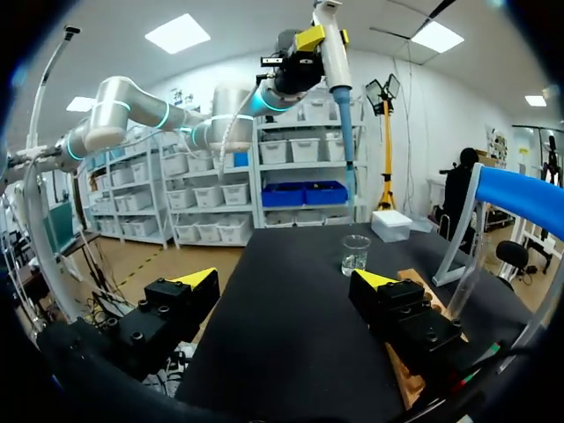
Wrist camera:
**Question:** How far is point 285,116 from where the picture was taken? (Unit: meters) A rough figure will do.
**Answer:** 1.76 m

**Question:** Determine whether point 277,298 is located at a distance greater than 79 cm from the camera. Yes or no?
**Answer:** no

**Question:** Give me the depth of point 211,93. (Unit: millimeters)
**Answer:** 2098 mm

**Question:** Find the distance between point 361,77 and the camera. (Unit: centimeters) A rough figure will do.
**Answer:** 192 cm

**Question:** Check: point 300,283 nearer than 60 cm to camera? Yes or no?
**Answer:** yes

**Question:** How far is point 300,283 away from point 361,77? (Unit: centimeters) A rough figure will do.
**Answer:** 264 cm

